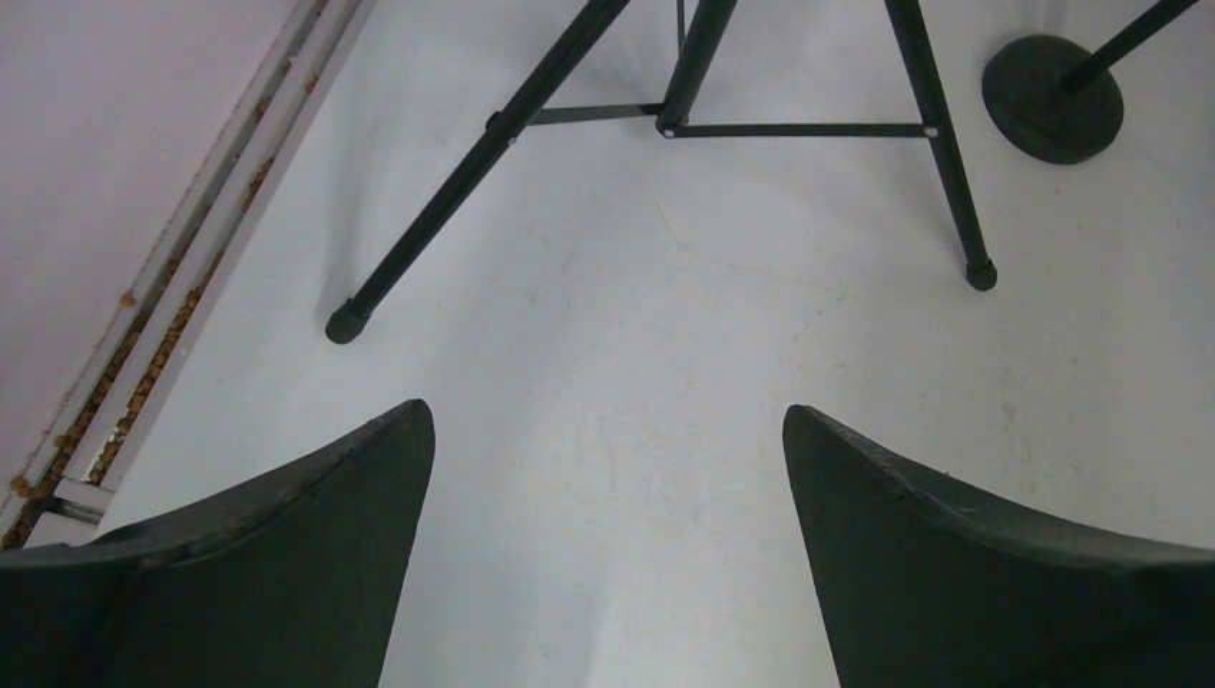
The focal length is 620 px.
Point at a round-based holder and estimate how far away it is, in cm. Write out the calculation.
Location: (1060, 125)
Edges: (1002, 49), (1103, 150)
Size in pixels = √((1103 - 1002)² + (150 - 49)²) = 143 px
Real size ≈ 11.2 cm
Depth = focal length · real size / size in pixels = 620 · 11.2 / 143 = 48.6 cm
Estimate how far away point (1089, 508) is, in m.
0.41
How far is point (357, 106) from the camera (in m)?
0.40
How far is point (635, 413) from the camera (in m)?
0.38
